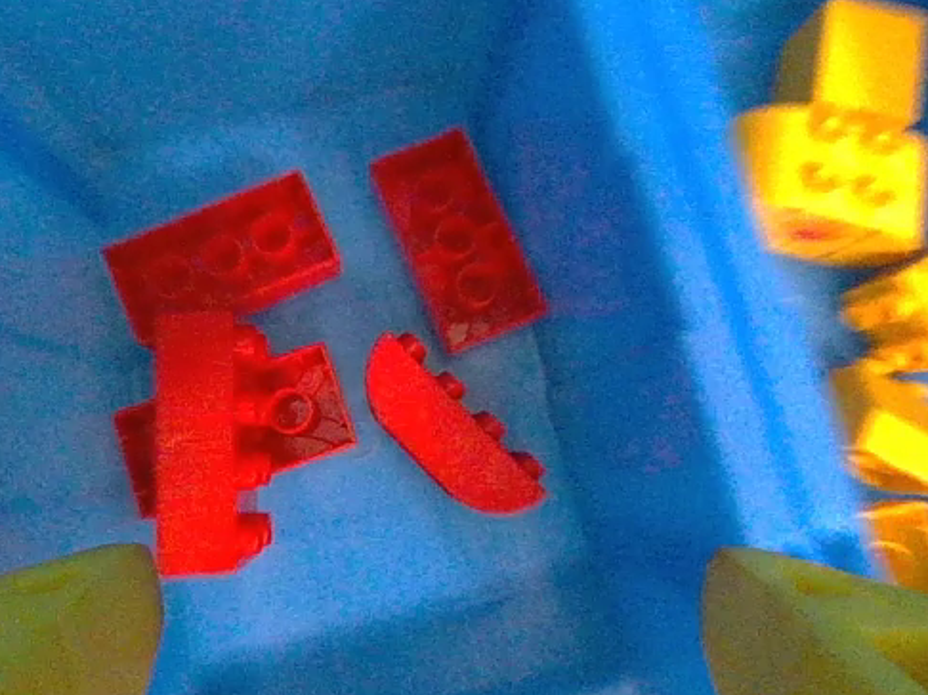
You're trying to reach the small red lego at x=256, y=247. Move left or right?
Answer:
left
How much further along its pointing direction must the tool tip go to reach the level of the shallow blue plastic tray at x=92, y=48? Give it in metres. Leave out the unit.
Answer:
0.125
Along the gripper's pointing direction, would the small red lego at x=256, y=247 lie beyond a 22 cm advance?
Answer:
no
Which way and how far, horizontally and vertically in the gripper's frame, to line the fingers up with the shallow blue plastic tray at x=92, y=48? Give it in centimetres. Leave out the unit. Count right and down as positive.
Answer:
[-8.4, -4.8]
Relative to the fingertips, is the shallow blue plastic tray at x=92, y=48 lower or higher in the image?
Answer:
higher
